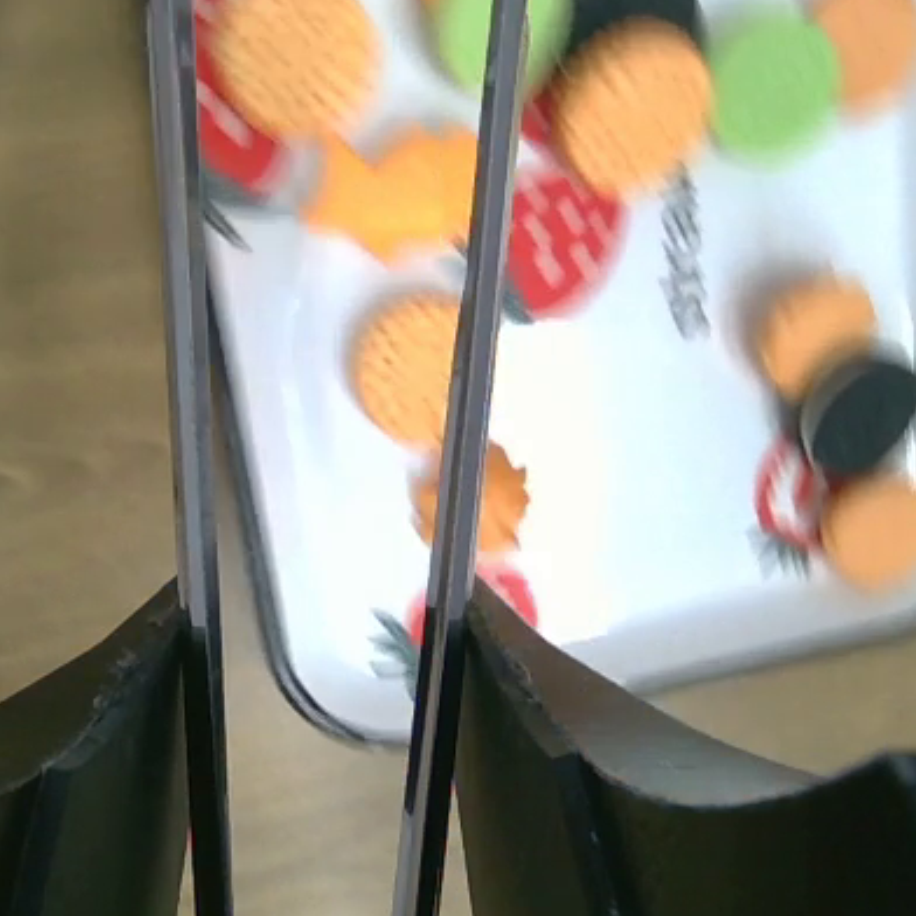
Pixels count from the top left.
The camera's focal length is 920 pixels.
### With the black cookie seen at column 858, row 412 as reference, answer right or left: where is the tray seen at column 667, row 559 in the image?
left

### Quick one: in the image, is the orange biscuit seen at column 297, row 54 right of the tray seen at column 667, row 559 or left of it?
left

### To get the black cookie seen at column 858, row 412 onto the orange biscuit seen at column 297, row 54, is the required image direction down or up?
up

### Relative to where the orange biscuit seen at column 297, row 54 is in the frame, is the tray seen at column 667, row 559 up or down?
down

